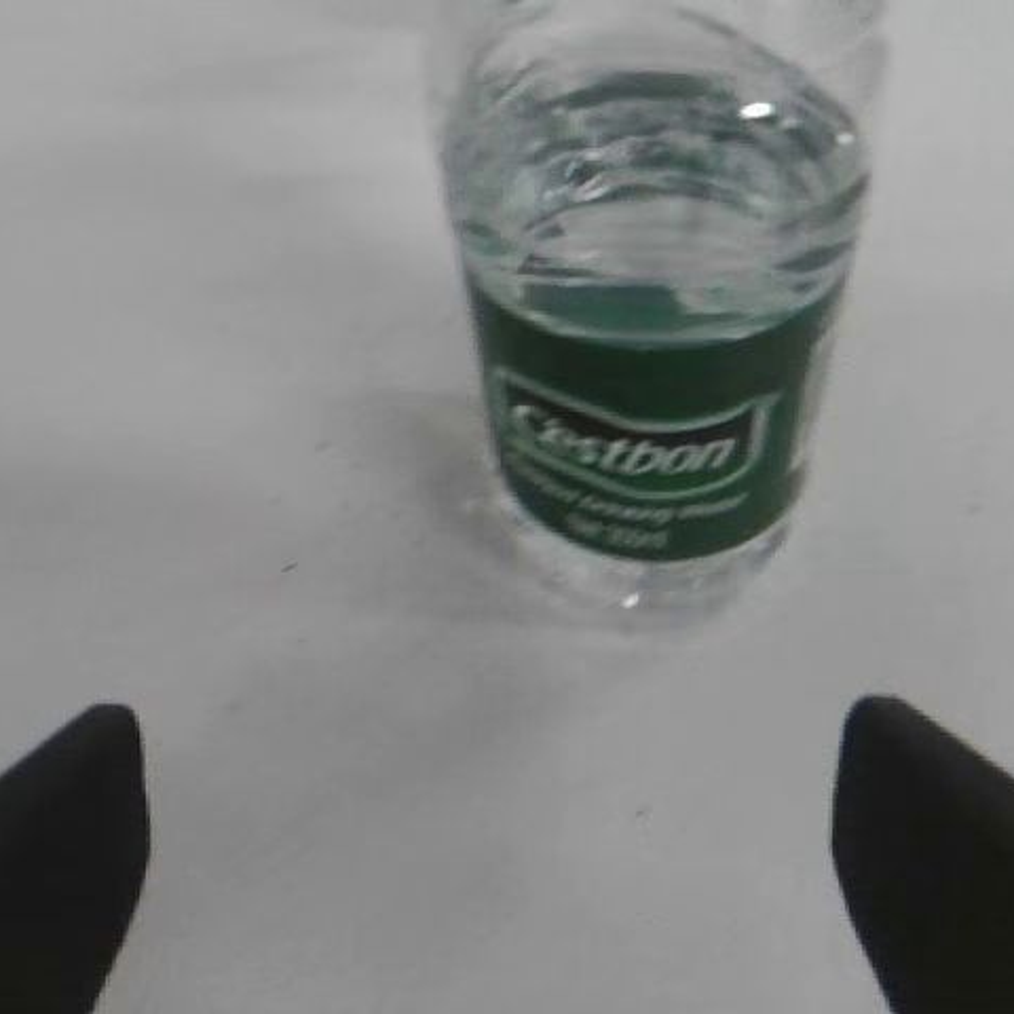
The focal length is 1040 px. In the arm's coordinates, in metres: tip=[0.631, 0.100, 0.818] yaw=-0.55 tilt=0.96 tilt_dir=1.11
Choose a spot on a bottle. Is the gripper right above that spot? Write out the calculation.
Bottle: pixel (660, 317)
Spot straight below the gripper: (544, 925)
Offset right in the image ≈ 0.027 m
Offset up in the image ≈ 0.077 m
Image right, in the arm's axes = (cos(yaw), sin(yaw)) = (cos(-0.55), sin(-0.55)) = (0.853, -0.523)
Image up, in the arm's axes = (-sin(yaw), cos(yaw)) = (0.523, 0.853)
Move = offset right · image right + offset up · image up = 0.027 · (0.853, -0.523) + 0.077 · (0.523, 0.853) = (0.063, 0.052) m
New position = tip + move = (0.631, 0.100) + (0.063, 0.052) = (0.694, 0.152) m
Distance to move = √(0.063² + 0.052²) = 0.082 m
Lined up (within 0.02 m)? 0.082 ≥ 0.02, so no
